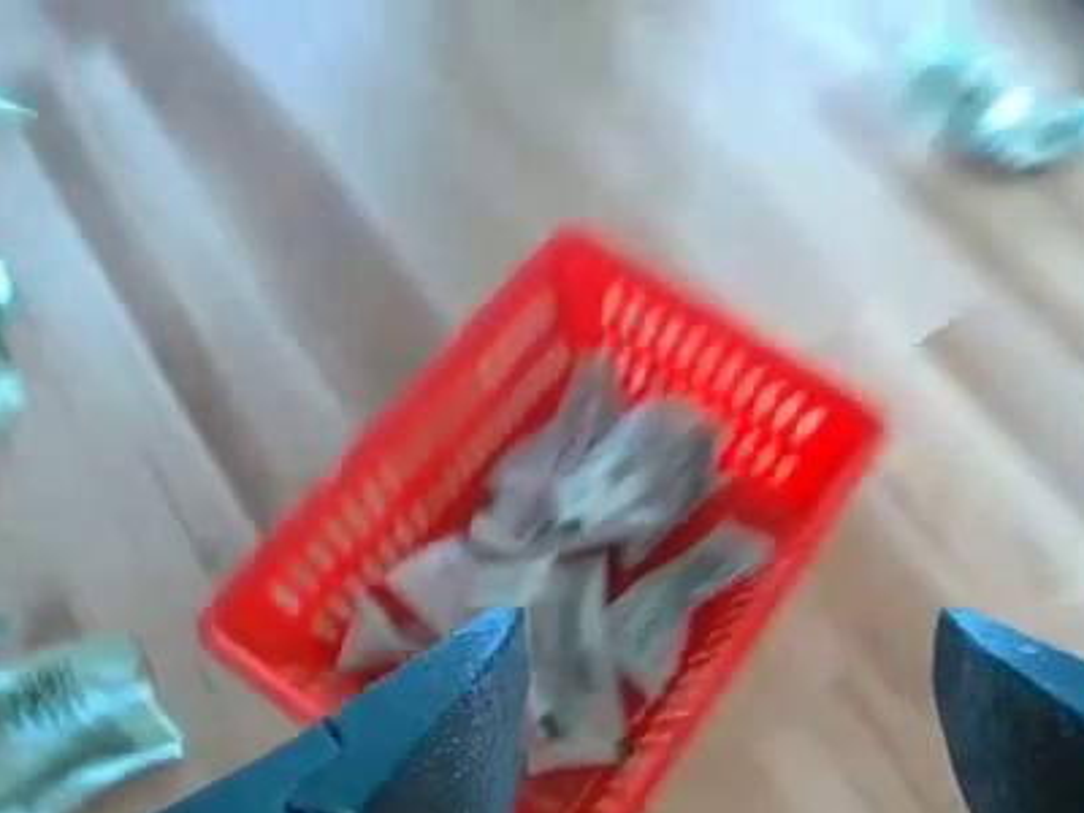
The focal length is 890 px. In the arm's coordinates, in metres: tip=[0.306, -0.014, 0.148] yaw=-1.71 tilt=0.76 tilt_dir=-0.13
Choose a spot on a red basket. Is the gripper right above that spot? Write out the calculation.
Red basket: at (581, 302)
Spot straight below the gripper: (699, 771)
Offset right in the image ≈ -0.037 m
Offset up in the image ≈ 0.136 m
Image right, in the arm's axes = (cos(yaw), sin(yaw)) = (cos(-1.71), sin(-1.71)) = (-0.139, -0.990)
Image up, in the arm's axes = (-sin(yaw), cos(yaw)) = (0.990, -0.139)
Move = offset right × image right + offset up × image up = -0.037 × (-0.139, -0.990) + 0.136 × (0.990, -0.139) = (0.140, 0.018) m
Goal = tip + move = (0.306, -0.014) + (0.140, 0.018) = (0.446, 0.004) m
Length of the move = √(0.140² + 0.018²) = 0.141 m
Lined up (within 0.02 m)? 0.141 ≥ 0.02, so no
